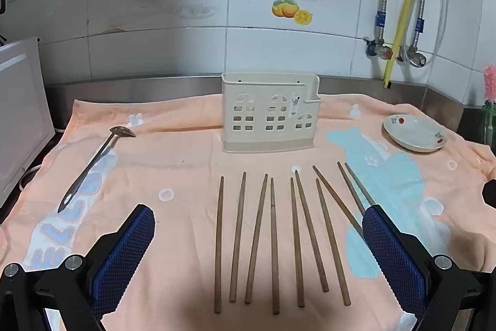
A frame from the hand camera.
Question: If the arm reached for the image centre instead of the metal ladle, which way would it need to shift to reach the metal ladle, right or left?
Answer: left

Question: Pulling the metal ladle toward the side edge of the photo it's farthest from: right or left?
Answer: right

